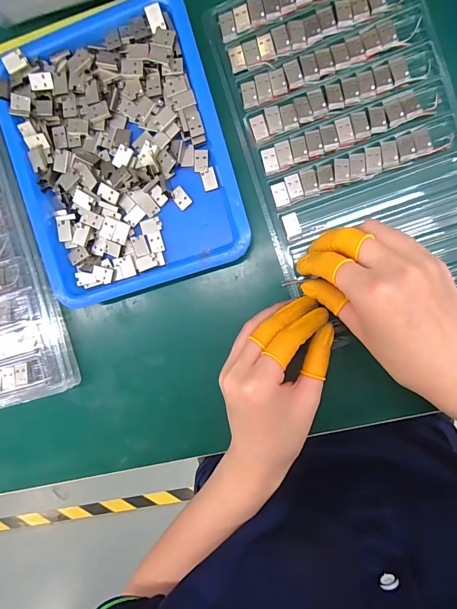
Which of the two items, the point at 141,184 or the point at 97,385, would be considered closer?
the point at 141,184

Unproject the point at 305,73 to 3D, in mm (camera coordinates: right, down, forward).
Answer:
(61, -182, 266)

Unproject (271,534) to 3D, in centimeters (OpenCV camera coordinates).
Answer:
(3.1, 16.6, 24.2)

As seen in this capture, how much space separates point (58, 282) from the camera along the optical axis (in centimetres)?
29.0

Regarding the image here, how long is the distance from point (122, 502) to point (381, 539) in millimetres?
1173

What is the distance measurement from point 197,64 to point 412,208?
8.02 inches

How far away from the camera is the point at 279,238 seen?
0.921 ft

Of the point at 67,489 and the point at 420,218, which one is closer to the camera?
the point at 420,218

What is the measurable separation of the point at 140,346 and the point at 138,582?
8.22 inches

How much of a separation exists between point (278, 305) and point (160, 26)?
9.26 inches

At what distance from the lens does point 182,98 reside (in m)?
0.273

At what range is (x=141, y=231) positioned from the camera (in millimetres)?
295

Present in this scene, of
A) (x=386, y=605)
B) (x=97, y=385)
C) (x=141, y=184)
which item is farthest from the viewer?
(x=97, y=385)

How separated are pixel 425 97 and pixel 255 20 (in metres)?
0.147

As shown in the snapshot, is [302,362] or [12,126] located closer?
[302,362]

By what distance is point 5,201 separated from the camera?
0.962ft

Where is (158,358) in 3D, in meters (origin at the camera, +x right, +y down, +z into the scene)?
(-0.063, 0.049, 0.306)

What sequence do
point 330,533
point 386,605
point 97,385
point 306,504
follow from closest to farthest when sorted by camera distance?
point 386,605 < point 330,533 < point 306,504 < point 97,385

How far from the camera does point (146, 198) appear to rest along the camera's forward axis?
0.288 meters

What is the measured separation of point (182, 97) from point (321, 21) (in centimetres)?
12.2

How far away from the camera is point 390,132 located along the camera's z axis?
0.858ft

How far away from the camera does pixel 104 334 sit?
31.3 centimetres

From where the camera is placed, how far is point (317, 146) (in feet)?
0.880
